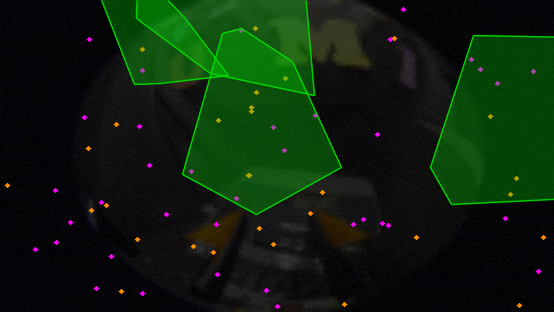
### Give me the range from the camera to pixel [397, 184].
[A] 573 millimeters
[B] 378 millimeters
[A] 573 millimeters

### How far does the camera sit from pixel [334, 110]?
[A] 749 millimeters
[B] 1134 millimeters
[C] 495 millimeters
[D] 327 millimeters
[C] 495 millimeters

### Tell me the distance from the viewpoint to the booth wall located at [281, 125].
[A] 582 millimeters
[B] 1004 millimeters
[A] 582 millimeters

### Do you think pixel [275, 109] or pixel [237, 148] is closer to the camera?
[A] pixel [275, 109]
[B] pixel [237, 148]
[A] pixel [275, 109]

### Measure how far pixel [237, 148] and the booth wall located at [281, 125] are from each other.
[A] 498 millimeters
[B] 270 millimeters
[B] 270 millimeters

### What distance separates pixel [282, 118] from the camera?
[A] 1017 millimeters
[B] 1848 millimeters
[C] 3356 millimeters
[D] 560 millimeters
[D] 560 millimeters

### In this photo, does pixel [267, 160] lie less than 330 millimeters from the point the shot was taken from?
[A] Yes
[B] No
[B] No

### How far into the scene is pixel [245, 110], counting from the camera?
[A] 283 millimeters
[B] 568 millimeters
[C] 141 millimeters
[B] 568 millimeters

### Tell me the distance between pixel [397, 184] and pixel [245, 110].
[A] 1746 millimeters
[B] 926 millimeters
[B] 926 millimeters

